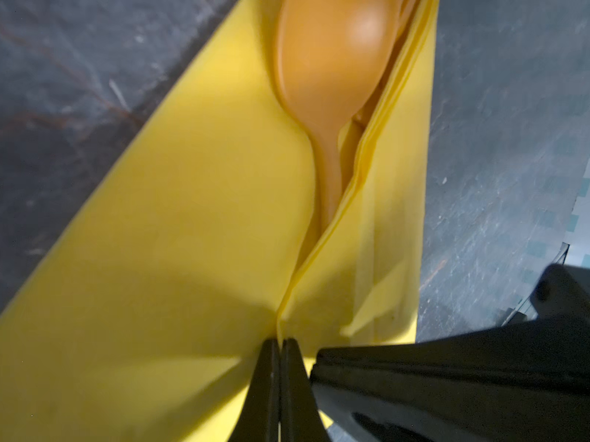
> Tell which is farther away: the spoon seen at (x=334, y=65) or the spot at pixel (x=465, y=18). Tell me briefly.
The spot at pixel (x=465, y=18).
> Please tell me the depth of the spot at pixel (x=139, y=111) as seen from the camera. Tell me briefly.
It's 5.4 centimetres away.
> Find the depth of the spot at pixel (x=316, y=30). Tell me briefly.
Depth: 6.4 centimetres.
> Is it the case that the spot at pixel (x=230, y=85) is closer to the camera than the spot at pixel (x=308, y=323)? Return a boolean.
true
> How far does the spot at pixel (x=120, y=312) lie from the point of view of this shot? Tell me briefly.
6.0 centimetres from the camera.
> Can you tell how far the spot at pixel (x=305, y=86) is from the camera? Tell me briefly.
I'd say 6.9 centimetres.
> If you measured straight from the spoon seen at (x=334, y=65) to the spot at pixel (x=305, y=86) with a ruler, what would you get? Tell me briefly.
About 1.0 centimetres, straight-line.
